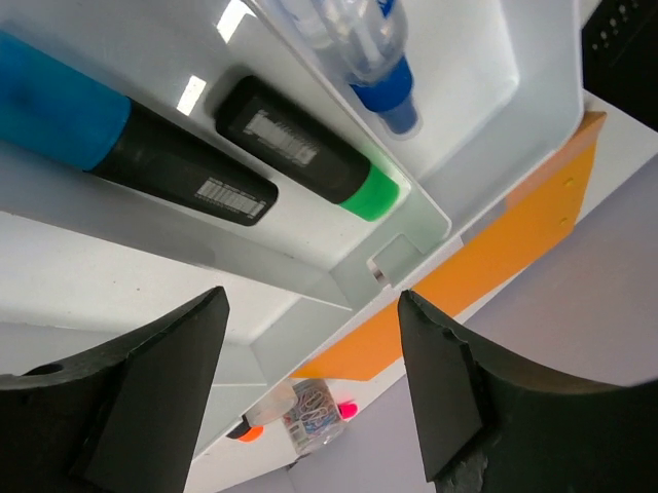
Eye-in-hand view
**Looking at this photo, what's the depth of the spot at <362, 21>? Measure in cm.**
Around 11.5 centimeters

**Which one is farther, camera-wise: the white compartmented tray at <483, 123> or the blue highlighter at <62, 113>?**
The white compartmented tray

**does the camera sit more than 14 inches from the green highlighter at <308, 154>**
Nope

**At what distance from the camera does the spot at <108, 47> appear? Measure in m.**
Around 0.112 meters

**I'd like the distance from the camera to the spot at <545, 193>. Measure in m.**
Around 0.333 meters

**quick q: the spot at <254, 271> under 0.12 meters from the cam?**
Nope

